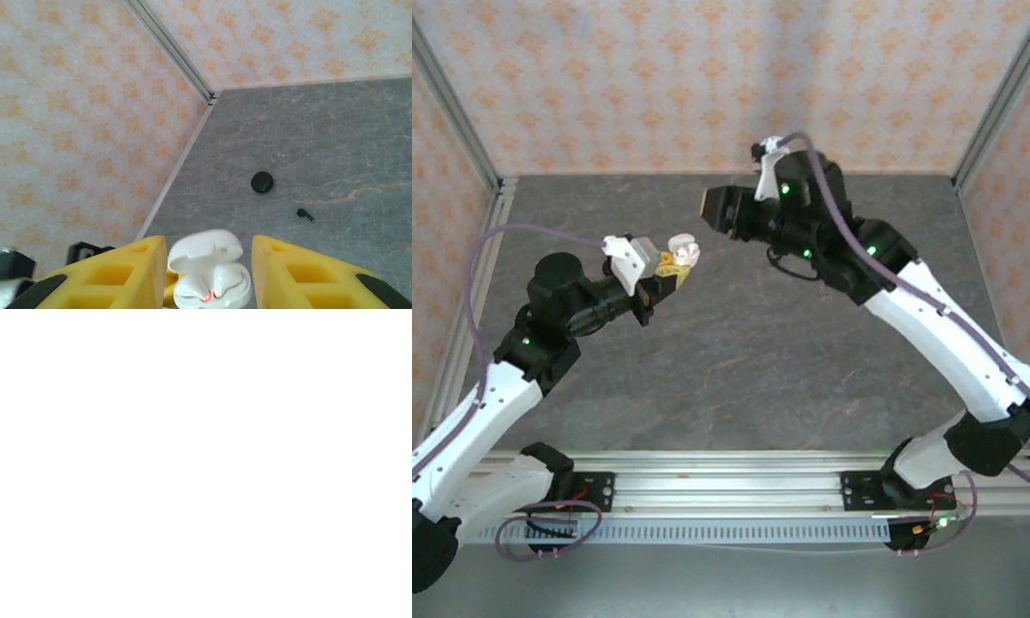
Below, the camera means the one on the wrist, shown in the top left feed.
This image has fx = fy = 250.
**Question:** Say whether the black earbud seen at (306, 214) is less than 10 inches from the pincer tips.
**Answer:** No.

